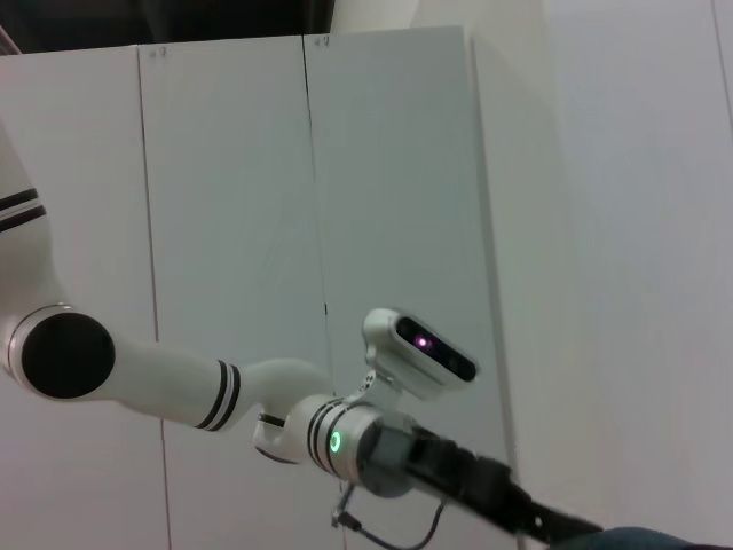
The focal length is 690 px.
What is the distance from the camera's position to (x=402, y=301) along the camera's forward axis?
4.750 ft

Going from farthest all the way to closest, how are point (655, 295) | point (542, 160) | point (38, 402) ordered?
point (38, 402) > point (542, 160) > point (655, 295)

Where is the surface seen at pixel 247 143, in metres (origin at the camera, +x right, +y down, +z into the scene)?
(-0.271, -0.288, 1.494)

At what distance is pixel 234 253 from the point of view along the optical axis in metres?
1.46

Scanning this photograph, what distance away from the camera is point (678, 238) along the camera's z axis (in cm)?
79.9

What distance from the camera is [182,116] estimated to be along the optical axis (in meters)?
1.49

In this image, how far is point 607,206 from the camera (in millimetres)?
950

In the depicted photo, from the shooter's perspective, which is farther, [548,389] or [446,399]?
[446,399]

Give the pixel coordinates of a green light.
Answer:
(335, 440)

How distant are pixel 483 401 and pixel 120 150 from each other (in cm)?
92.2

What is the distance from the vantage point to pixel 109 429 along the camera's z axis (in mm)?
1406

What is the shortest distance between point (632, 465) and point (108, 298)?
1.05 meters

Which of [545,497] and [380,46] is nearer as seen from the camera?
[545,497]

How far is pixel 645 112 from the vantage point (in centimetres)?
84.9

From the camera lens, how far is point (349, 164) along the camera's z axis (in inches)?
58.76

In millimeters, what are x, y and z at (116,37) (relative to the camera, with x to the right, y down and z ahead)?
(-1535, -1433, 4170)

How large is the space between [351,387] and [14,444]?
677mm

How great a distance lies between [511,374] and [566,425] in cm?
24.7
